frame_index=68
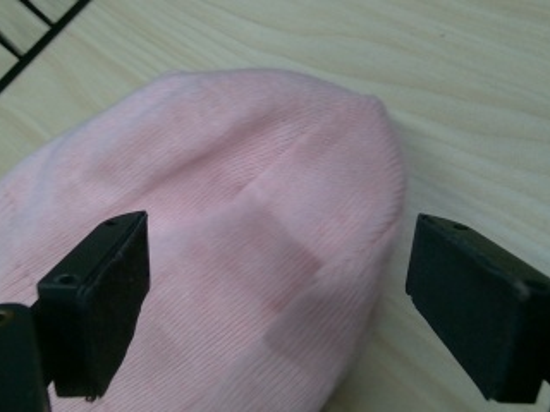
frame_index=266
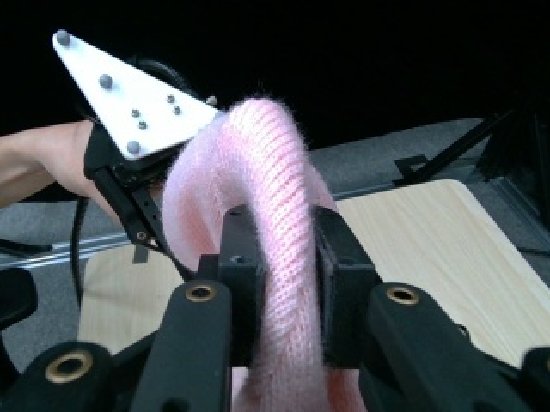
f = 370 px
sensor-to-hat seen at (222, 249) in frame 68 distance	15.0 centimetres
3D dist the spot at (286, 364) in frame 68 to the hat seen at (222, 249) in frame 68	4.9 centimetres
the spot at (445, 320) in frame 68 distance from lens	8.7 centimetres
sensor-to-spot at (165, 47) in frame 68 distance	21.8 centimetres
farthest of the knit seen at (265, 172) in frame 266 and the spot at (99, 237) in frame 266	The spot at (99, 237) in frame 266
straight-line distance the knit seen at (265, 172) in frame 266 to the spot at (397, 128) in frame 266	141.0 centimetres
